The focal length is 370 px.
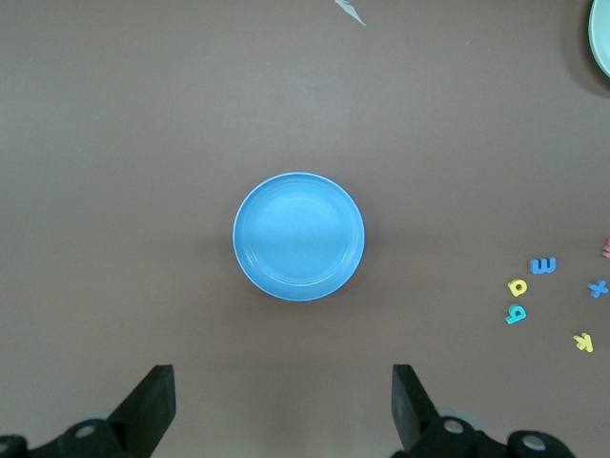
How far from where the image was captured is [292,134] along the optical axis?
548 millimetres

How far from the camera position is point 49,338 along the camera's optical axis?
609 mm

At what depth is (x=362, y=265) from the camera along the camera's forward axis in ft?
1.923

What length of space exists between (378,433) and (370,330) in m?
0.196

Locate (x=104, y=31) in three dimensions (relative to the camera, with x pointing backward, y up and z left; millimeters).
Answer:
(-521, 288, 290)

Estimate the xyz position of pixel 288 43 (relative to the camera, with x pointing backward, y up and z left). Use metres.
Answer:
(-0.525, 0.271, 0.028)

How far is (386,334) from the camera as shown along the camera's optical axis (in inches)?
23.93

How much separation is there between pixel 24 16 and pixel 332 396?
0.739 metres

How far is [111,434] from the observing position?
10.3 cm

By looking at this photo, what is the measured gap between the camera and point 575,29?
0.522 meters

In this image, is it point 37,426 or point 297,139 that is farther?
point 37,426

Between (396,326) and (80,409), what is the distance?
56.0 centimetres

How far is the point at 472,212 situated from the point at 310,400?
410 millimetres

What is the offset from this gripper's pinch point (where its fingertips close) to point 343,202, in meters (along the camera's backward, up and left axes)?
(-0.389, 0.108, -0.064)

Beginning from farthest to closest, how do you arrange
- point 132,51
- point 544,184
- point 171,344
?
point 171,344
point 544,184
point 132,51

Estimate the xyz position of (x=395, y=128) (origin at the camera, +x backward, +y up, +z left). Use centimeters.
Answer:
(-54.7, 15.5, -12.9)

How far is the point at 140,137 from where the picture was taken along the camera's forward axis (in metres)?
0.549

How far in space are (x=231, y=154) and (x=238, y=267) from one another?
17.6cm

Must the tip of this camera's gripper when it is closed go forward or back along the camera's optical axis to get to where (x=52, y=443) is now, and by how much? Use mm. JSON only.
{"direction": "back", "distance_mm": 60}

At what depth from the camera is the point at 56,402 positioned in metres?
0.630

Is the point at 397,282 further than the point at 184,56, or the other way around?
the point at 397,282

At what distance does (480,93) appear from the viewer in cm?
53.7

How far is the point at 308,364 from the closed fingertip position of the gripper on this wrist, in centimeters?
48.0

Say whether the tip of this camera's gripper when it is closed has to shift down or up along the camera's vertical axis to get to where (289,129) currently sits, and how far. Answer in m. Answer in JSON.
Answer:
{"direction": "up", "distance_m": 0.216}

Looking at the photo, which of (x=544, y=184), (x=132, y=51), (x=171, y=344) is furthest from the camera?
(x=171, y=344)

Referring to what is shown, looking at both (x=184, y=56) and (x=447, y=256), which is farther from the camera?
(x=447, y=256)

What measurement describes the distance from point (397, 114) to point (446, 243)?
0.212m
